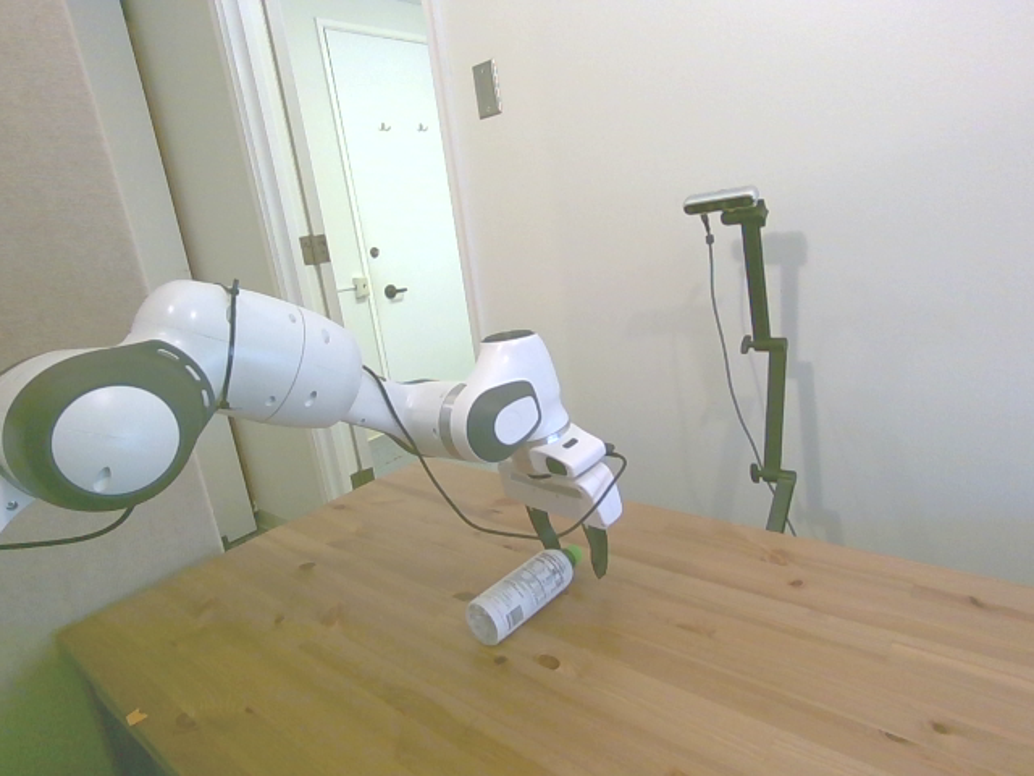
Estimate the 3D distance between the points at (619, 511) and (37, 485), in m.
0.583
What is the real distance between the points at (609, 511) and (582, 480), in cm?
5.3
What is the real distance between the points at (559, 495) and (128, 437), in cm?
52.9
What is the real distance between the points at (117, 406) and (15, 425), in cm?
5.3
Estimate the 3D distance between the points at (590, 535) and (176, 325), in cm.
54.4
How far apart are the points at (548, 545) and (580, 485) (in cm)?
18.5
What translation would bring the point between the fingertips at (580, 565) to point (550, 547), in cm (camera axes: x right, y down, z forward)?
-4.2, -2.0, 1.9
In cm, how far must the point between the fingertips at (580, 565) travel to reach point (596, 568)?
5.2
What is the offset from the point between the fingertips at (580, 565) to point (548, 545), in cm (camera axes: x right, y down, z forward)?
-4.4, -2.2, 2.0
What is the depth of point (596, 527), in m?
0.812
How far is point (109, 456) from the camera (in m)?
0.387
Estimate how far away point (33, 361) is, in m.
0.432
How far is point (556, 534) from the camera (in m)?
0.911
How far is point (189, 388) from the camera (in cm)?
44.2
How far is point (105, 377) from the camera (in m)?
0.393
